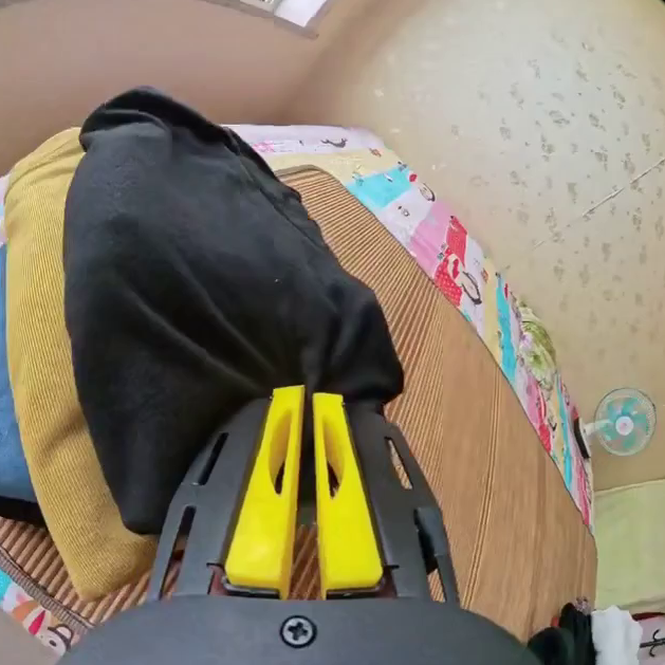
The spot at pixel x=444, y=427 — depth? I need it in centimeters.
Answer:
Approximately 58.3cm.
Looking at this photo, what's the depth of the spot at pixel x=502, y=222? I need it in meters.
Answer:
Approximately 1.474m.
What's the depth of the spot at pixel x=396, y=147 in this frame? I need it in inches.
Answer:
Approximately 60.2in.
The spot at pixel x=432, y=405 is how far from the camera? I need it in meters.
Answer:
Approximately 0.594m.
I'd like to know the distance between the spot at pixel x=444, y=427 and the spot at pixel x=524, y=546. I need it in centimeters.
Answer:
Approximately 48.0cm.
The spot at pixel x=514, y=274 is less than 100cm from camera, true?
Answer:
No.
